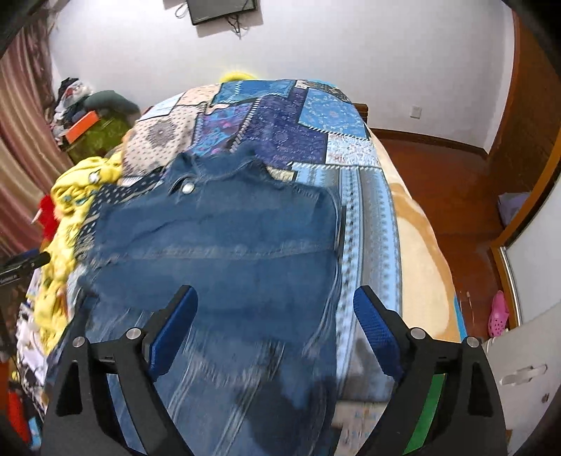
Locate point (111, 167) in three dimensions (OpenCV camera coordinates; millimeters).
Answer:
(-494, -197, 505)

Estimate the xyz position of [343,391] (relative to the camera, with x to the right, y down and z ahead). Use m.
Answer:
(0.071, 0.162, 0.168)

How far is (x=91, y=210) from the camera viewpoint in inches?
16.13

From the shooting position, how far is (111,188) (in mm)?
459

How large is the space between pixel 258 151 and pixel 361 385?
0.452 metres

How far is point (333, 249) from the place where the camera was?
0.245 m

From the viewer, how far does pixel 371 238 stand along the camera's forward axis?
0.272 metres

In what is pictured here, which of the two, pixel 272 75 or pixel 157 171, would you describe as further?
pixel 272 75

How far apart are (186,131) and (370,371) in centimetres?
67.2

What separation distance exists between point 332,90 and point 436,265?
635 millimetres

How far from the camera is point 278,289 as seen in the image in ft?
0.798

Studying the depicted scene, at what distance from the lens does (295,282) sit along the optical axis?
241 millimetres

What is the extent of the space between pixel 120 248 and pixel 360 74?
1481 mm

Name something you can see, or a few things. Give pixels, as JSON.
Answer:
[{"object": "white cabinet", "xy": [522, 379]}, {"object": "pink shoe", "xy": [497, 314]}]

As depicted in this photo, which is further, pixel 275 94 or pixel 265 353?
pixel 275 94

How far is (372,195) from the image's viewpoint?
0.325 metres

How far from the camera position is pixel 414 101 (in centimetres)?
105.7

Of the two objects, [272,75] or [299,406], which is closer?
[299,406]
